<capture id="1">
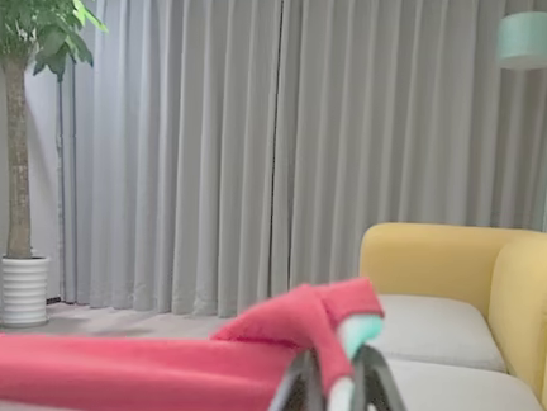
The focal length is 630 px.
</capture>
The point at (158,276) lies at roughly 396 cm from the camera.
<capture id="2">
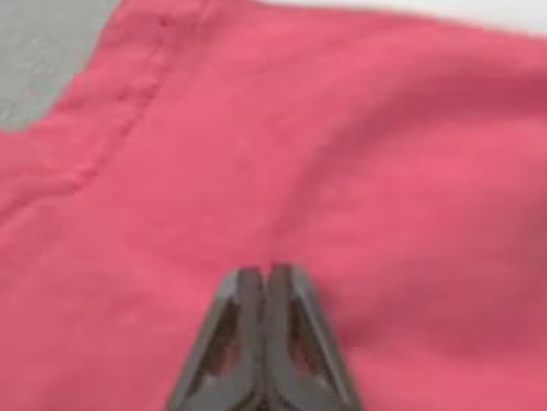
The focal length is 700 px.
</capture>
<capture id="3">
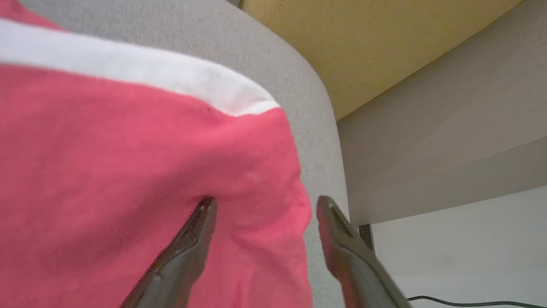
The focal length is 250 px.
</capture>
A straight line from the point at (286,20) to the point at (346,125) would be 29 cm long.
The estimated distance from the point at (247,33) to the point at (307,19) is 14 cm.
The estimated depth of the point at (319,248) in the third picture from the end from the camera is 372 cm.
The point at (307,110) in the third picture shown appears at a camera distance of 30 cm.
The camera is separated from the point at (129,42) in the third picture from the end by 401 cm.
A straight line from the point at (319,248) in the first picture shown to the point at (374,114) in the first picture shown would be 82 cm long.
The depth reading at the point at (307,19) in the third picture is 39 cm.
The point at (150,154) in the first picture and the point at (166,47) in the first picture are 62 cm apart.
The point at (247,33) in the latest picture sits 29 cm from the camera.
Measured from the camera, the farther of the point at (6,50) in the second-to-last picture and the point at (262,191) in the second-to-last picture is the point at (6,50) in the second-to-last picture.
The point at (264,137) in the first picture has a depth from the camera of 381 cm.
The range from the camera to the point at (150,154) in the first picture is 398 cm.
